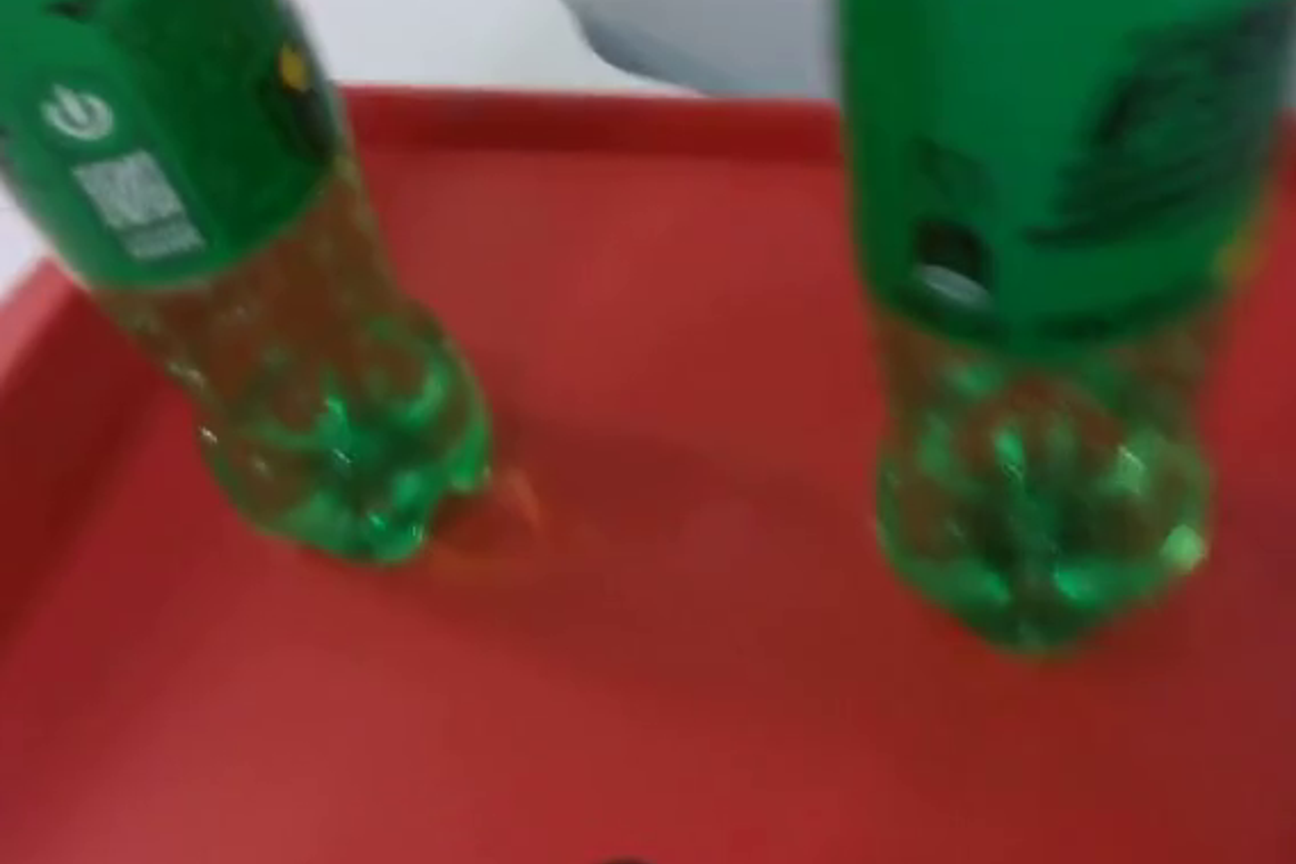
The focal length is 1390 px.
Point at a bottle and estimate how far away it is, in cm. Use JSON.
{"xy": [179, 153], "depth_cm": 22.5}
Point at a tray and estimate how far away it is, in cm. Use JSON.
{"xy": [311, 796], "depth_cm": 29.4}
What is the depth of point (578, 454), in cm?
33.7
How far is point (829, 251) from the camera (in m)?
0.362
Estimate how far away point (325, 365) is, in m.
0.279
